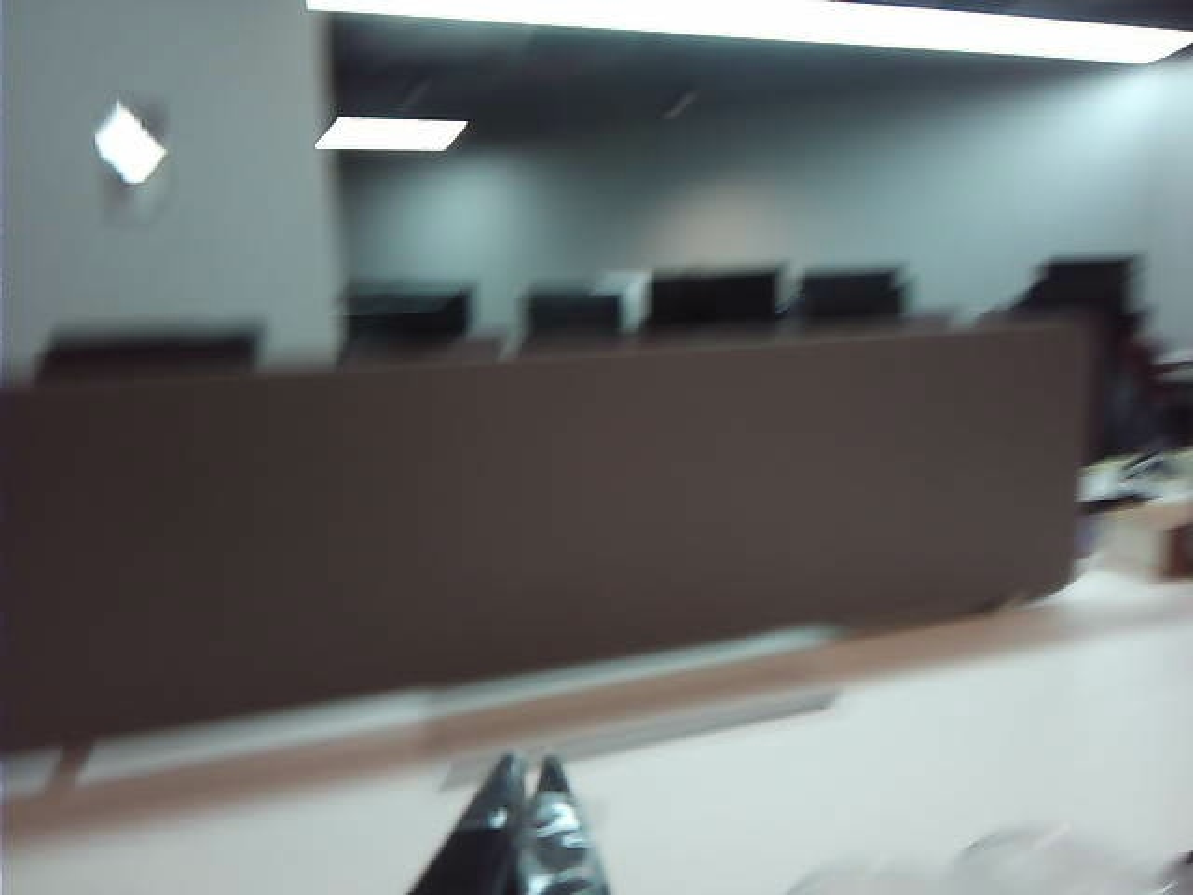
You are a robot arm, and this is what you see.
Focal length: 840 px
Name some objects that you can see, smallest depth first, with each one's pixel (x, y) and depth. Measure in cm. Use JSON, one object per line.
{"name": "dark brown desk divider", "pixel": [194, 549], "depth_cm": 75.1}
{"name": "black office chair", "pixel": [73, 355], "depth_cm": 107.4}
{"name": "black office chair", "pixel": [1128, 414], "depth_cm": 233.5}
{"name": "black office chair", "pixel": [386, 321], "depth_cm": 311.7}

